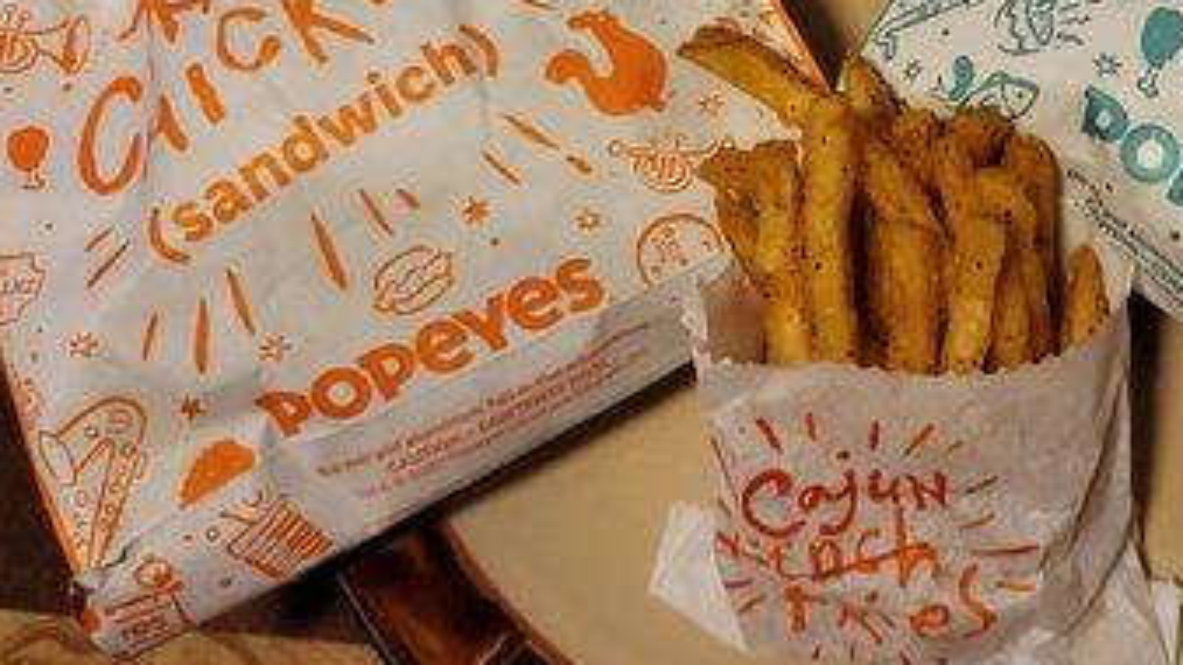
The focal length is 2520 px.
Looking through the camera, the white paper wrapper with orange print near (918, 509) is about 584 millimeters away.
